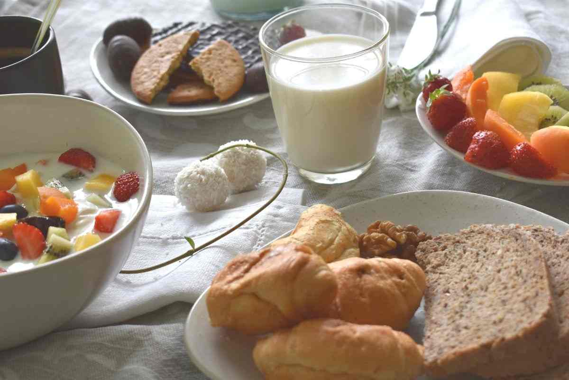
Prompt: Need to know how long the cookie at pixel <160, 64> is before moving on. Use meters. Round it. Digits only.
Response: 0.07

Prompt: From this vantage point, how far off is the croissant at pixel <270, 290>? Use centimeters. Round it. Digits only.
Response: 52

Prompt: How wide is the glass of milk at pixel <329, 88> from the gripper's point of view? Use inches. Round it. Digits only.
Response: 3

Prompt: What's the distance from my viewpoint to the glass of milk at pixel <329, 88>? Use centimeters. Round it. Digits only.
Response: 68

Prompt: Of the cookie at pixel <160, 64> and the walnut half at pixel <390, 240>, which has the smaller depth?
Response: walnut half

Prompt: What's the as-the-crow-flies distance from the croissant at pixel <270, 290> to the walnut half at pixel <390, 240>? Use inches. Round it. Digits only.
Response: 4

